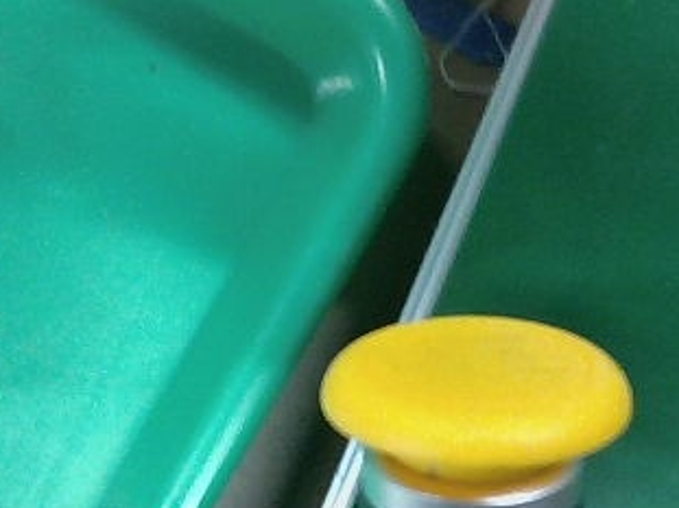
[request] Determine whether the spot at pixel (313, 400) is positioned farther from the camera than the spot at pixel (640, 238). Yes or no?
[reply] yes
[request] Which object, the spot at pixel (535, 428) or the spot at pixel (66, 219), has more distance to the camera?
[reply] the spot at pixel (66, 219)
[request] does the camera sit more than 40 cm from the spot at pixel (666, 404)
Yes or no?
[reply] no
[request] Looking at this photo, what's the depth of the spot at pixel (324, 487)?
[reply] ~23.4 cm
